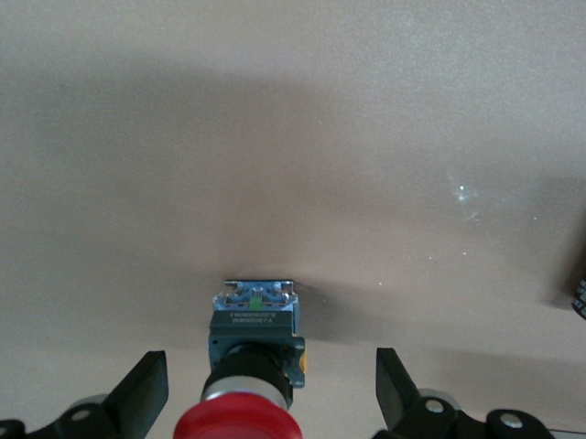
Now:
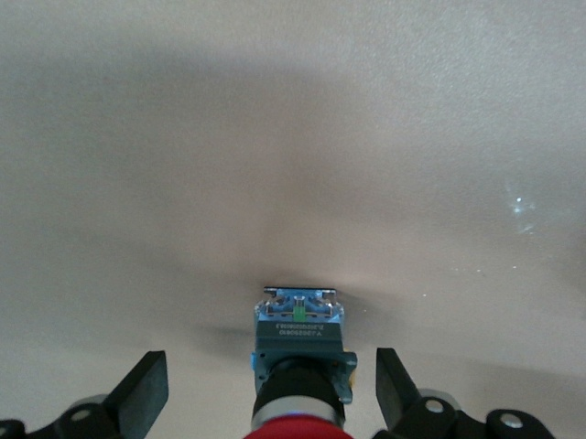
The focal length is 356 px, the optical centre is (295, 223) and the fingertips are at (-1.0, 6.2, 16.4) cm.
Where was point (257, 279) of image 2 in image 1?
[219, 273]
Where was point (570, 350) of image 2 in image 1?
[527, 334]
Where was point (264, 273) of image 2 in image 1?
[226, 268]
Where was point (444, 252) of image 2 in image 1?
[395, 241]
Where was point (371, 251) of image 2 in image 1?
[325, 243]
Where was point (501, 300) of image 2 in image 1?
[455, 286]
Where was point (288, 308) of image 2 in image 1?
[246, 299]
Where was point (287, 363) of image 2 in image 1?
[238, 348]
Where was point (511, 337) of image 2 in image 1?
[468, 322]
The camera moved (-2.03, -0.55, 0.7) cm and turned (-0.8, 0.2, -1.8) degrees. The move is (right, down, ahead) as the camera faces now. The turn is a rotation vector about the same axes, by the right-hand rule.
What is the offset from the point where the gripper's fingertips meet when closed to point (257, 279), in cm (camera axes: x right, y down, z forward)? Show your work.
Same point in image 1: (219, 273)
Lens distortion: small
Without the rotation = (219, 273) rotated by (0.8, -0.2, 1.8) degrees = (216, 266)
Parallax in x = 216 - 257 = -41 px
Pixels from centre = 216 - 295 = -79 px
Depth = (focal length * move right - pixels from centre * move ahead) / parallax = (356 * (-2.03) - (-79) * 0.7) / (-41) = (-722.68 - (-55.3)) / (-41) = -667.38 / (-41) = 16.3 cm
Right of the camera = (x - centre x) * depth / focal length = (257 - 295) * 16.3 / 356 = -1.7 cm
Down from the camera = (y - centre y) * depth / focal length = (279 - 223) * 16.3 / 356 = 2.6 cm
Offset = (right, down, depth) - fingertips = (-1.7, 2.6, 16.3) - (-1.0, 6.2, 16.4) = (-0.7, -3.6, -0.1) cm
Between the fingers? no
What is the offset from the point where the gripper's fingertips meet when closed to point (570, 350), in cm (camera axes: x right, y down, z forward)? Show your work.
Same point in image 1: (527, 334)
Lens distortion: small
Without the rotation = (527, 334) rotated by (0.8, -0.2, 1.8) degrees = (521, 335)
Parallax in x = 521 - 570 = -49 px
Pixels from centre = 521 - 295 = 226 px
Depth = (focal length * move right - pixels from centre * move ahead) / parallax = (356 * (-2.03) - 226 * 0.7) / (-49) = (-722.68 - 158.2) / (-49) = -880.88 / (-49) = 18.0 cm
Right of the camera ~ 14.1 cm
Down from the camera ~ 6.5 cm
Offset = (right, down, depth) - fingertips = (14.1, 6.5, 18.0) - (-1.0, 6.2, 16.4) = (15.1, 0.3, 1.6) cm
Between the fingers? no
